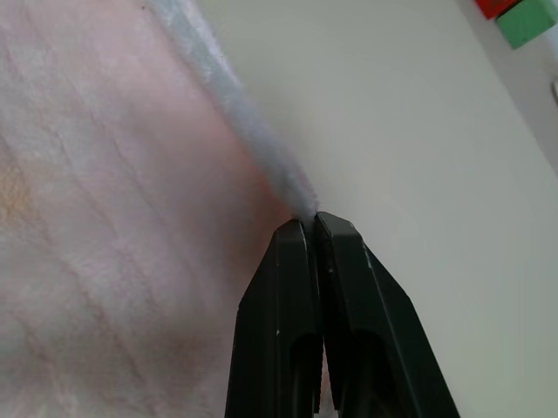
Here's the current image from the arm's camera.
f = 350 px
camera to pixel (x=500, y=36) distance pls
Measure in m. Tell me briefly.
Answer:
Pixel (x=500, y=36) appears at a camera distance of 0.394 m.
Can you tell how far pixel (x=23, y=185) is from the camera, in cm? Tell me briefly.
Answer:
The camera sees pixel (x=23, y=185) at a depth of 9.1 cm.
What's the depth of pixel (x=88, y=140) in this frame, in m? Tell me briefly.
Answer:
From where the picture was taken, pixel (x=88, y=140) is about 0.103 m away.
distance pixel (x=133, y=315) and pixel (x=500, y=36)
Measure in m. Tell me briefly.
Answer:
Going straight from pixel (x=133, y=315) to pixel (x=500, y=36) covers 0.485 m.
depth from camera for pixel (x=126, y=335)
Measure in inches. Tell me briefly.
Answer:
The estimated depth of pixel (x=126, y=335) from the camera is 3.5 in.
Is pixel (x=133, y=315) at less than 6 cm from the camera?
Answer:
no
